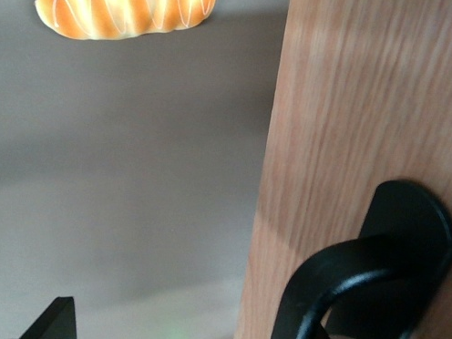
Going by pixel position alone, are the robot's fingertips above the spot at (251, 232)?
No.
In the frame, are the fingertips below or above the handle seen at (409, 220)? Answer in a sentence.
In the frame, the fingertips are below the handle seen at (409, 220).
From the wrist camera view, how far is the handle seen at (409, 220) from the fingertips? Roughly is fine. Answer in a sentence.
It measures 0.10 m.
